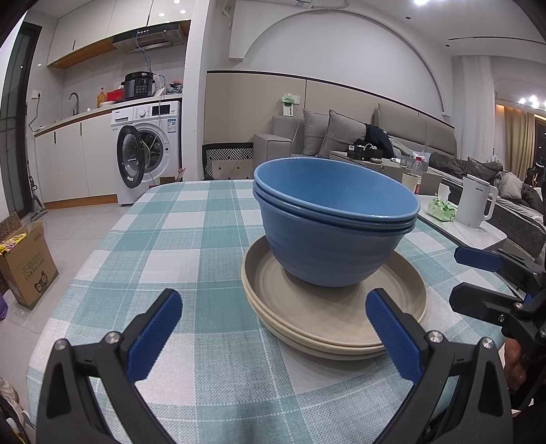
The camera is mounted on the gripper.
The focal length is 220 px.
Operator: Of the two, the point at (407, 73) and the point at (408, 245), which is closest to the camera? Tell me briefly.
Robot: the point at (408, 245)
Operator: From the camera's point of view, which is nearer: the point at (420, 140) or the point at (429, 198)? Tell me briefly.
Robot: The point at (429, 198) is nearer the lens.
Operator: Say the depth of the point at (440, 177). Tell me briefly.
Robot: About 116 cm.
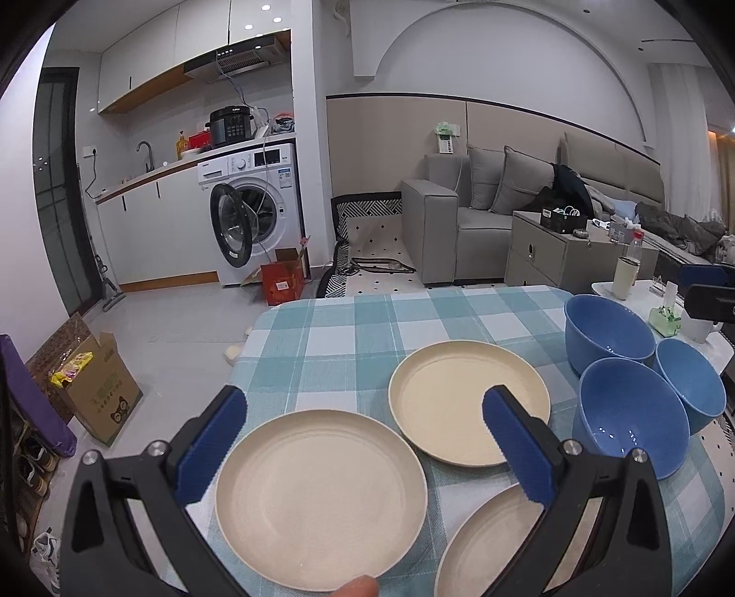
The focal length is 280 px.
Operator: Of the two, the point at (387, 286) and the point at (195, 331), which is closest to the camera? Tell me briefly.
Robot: the point at (195, 331)
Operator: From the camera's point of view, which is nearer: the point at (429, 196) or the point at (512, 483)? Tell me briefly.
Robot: The point at (512, 483) is nearer the lens.
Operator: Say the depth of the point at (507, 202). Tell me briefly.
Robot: About 157 cm.
